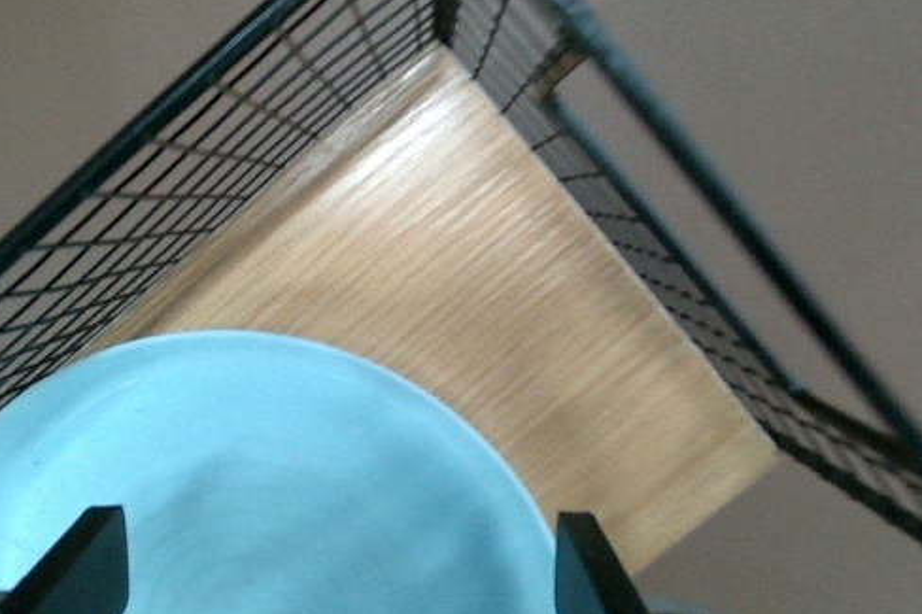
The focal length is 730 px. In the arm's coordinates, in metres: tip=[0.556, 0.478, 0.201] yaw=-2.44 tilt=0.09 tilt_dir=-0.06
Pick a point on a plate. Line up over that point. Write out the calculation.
Plate: pixel (341, 552)
Spot straight below the gripper: (366, 473)
Gap right in the image: about -0.007 m
Gap up in the image: about -0.024 m
Image right, in the arm's axes = (cos(yaw), sin(yaw)) = (cos(-2.44), sin(-2.44)) = (-0.764, -0.645)
Image up, in the arm's axes = (-sin(yaw), cos(yaw)) = (0.645, -0.764)
Move = gap right * image right + gap up * image up = -0.007 * (-0.764, -0.645) + (-0.024) * (0.645, -0.764) = (-0.010, 0.023) m
Target = tip + move = (0.556, 0.478) + (-0.010, 0.023) = (0.546, 0.501) m
Length of the move = sqrt((-0.010)^2 + 0.023^2) = 0.025 m
Lined up to begin with (within 0.02 m)? 0.025 >= 0.02, so no
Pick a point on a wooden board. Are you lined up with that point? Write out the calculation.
Wooden board: pixel (420, 246)
Spot straight below the gripper: (366, 473)
Gap right in the image: about 0.015 m
Gap up in the image: about 0.062 m
Image right, in the arm's axes = (cos(yaw), sin(yaw)) = (cos(-2.44), sin(-2.44)) = (-0.764, -0.645)
Image up, in the arm's axes = (-sin(yaw), cos(yaw)) = (0.645, -0.764)
Move = gap right * image right + gap up * image up = 0.015 * (-0.764, -0.645) + 0.062 * (0.645, -0.764) = (0.029, -0.057) m
Target = tip + move = (0.556, 0.478) + (0.029, -0.057) = (0.585, 0.421) m
Length of the move = sqrt(0.029^2 + (-0.057)^2) = 0.064 m
Lined up (within 0.02 m)? 0.064 >= 0.02, so no
